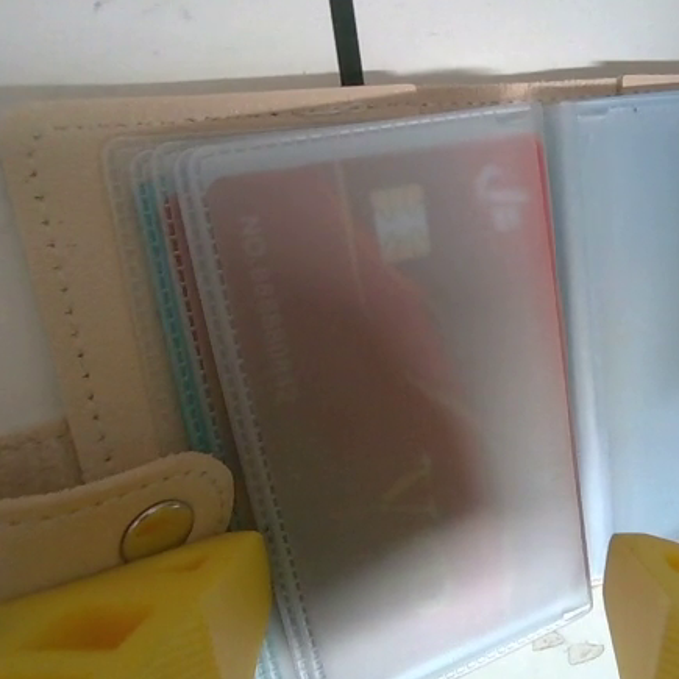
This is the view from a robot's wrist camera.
### Direction to move the cover at (x=64, y=270) so it's aligned with the gripper (right/left, image frame)?
right

### To put the red credit card at (x=355, y=350) where the cover at (x=64, y=270) is, should it go right or left in the photo?
left

